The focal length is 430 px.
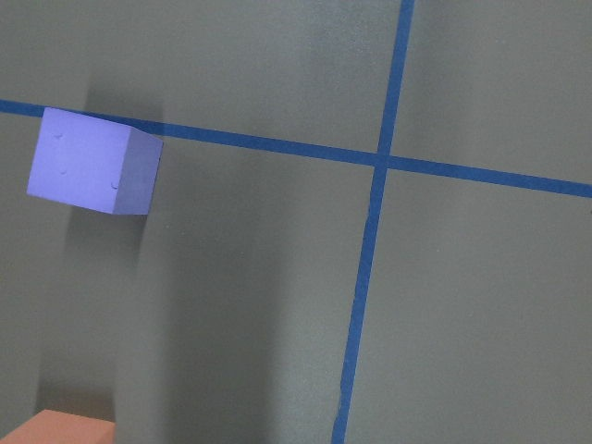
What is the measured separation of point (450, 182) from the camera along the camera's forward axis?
0.33m

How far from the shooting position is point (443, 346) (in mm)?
334

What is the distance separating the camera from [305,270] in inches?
13.31

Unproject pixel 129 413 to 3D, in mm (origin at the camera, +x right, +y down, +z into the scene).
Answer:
(-134, 156, 344)

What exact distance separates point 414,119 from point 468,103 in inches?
1.71

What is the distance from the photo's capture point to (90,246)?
0.34 metres

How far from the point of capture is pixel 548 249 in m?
0.33

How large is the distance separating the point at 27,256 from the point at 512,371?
15.67 inches

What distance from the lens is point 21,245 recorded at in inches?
13.65

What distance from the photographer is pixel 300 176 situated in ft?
1.11

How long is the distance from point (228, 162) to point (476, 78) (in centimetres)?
20.5

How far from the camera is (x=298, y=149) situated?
0.34 meters

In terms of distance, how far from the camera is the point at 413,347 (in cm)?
33.5

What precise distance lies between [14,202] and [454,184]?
35.4 centimetres

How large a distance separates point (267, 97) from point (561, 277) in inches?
10.60

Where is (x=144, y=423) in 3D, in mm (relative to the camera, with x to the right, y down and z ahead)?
(-122, 163, 343)

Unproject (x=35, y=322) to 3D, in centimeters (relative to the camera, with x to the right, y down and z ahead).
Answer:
(-21.2, 8.3, 34.6)

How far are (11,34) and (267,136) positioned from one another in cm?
22.7
